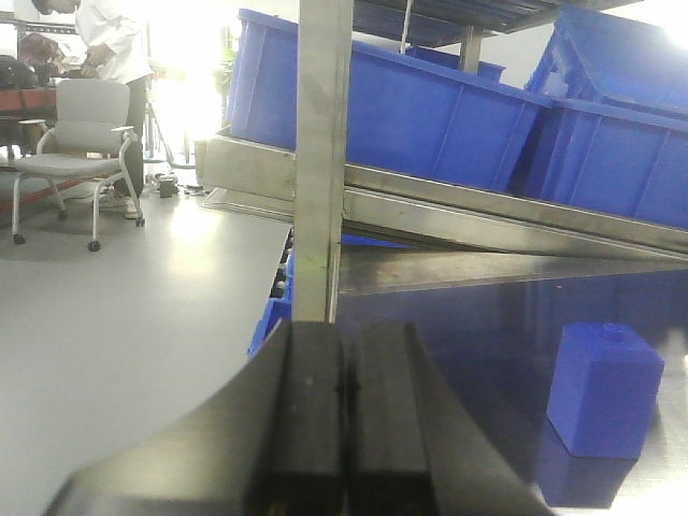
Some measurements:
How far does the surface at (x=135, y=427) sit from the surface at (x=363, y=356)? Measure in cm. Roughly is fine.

141

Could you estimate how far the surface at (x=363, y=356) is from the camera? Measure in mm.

97

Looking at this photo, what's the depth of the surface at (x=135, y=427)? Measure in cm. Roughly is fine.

133

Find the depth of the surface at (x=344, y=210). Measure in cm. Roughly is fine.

68

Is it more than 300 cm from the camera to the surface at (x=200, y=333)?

no

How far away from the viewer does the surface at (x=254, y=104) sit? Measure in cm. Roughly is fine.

72

